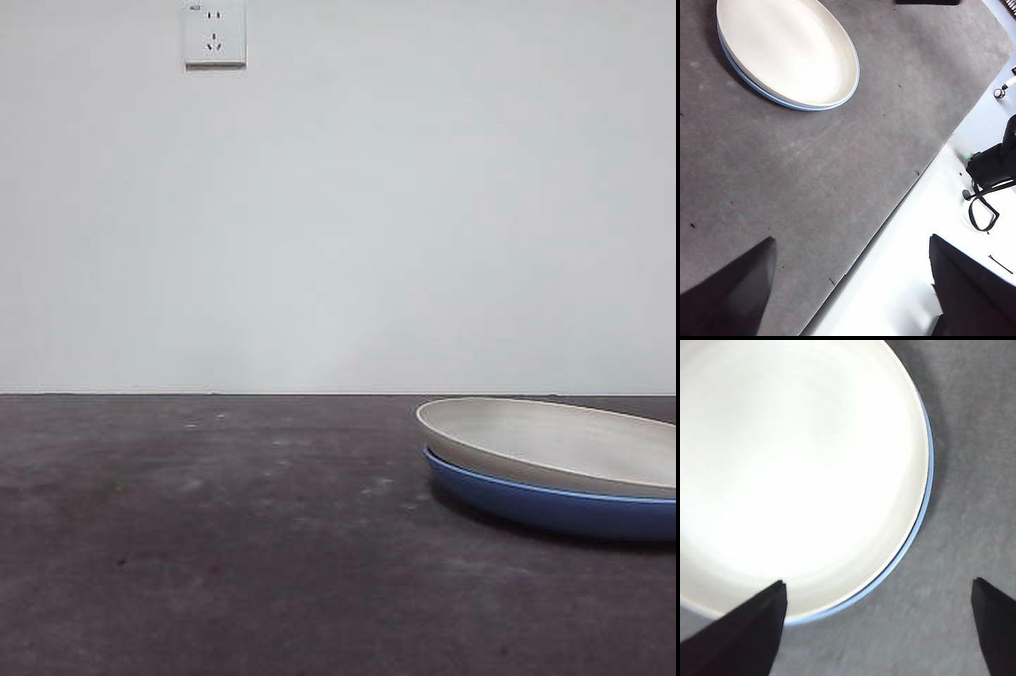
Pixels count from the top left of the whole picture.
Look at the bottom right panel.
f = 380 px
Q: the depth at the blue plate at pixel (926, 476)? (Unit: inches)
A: 9.1 in, roughly.
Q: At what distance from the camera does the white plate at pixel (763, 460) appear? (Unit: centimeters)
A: Around 27.1 cm.
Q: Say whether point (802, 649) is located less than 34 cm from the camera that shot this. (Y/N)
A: Y.
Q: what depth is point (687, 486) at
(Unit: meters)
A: 0.276 m, roughly.
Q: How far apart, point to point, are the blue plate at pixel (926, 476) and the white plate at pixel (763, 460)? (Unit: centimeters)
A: Roughly 11.5 cm in a straight line.
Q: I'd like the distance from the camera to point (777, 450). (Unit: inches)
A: The camera is 10.6 in from point (777, 450).
